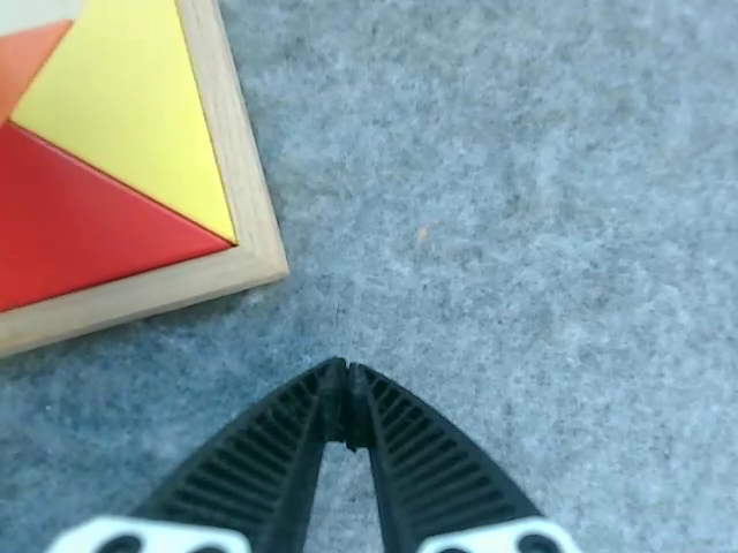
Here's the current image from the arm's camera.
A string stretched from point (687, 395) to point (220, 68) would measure 15cm.
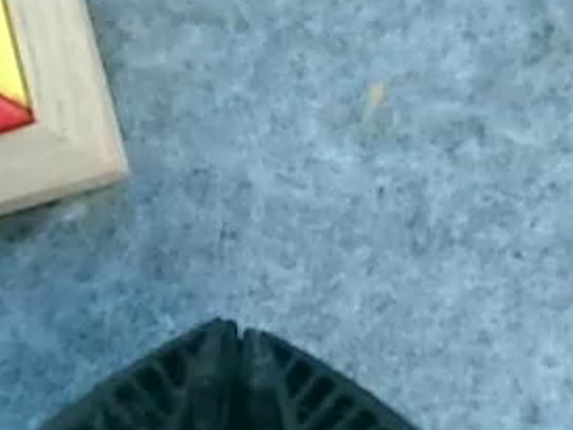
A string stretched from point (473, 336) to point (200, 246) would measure 4cm.
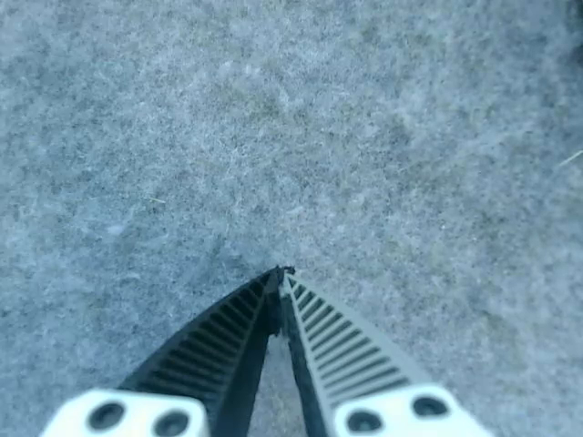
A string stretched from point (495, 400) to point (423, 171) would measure 7cm.
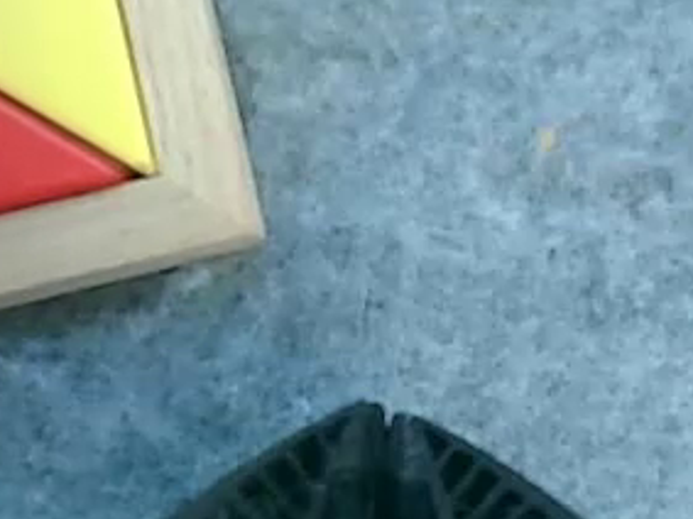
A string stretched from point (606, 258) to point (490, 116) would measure 2cm.
